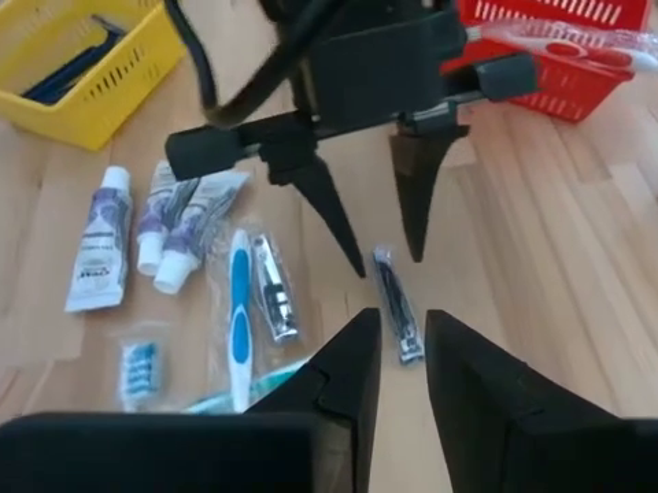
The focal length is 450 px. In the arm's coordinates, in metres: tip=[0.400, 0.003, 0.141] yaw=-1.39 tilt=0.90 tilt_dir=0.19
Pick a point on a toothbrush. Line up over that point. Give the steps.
Toothbrush: pixel (240, 344)
Spot straight below the gripper: (390, 429)
Error right in the picture ≈ -0.083 m
Error up in the picture ≈ 0.042 m
Picture right, in the arm's axes = (cos(yaw), sin(yaw)) = (cos(-1.39), sin(-1.39)) = (0.180, -0.984)
Picture up, in the arm's axes = (-sin(yaw), cos(yaw)) = (0.984, 0.180)
Move = error right · picture right + error up · picture up = -0.083 · (0.180, -0.984) + 0.042 · (0.984, 0.180) = (0.026, 0.089) m
Target = tip + move = (0.400, 0.003) + (0.026, 0.089) = (0.426, 0.092) m
Distance to move = √(0.026² + 0.089²) = 0.093 m
Lined up before the move (within 0.02 m)? 0.093 ≥ 0.02, so no
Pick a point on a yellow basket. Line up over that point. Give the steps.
Yellow basket: pixel (33, 33)
Spot straight below the gripper: (390, 429)
Error right in the picture ≈ -0.280 m
Error up in the picture ≈ 0.286 m
Picture right, in the arm's axes = (cos(yaw), sin(yaw)) = (cos(-1.39), sin(-1.39)) = (0.180, -0.984)
Picture up, in the arm's axes = (-sin(yaw), cos(yaw)) = (0.984, 0.180)
Move = error right · picture right + error up · picture up = -0.280 · (0.180, -0.984) + 0.286 · (0.984, 0.180) = (0.231, 0.327) m
Target = tip + move = (0.400, 0.003) + (0.231, 0.327) = (0.631, 0.330) m
Distance to move = √(0.231² + 0.327²) = 0.400 m
Lined up before the move (within 0.02 m)? 0.400 ≥ 0.02, so no
